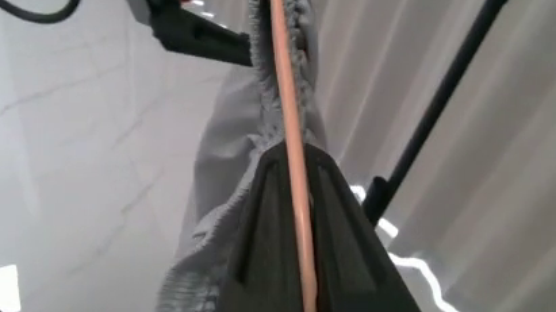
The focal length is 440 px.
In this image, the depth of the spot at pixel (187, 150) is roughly 6.0 feet.
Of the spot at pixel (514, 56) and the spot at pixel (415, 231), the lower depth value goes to the spot at pixel (514, 56).
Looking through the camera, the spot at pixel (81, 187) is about 5.1 feet away.
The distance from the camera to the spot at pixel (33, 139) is 5.4 feet.
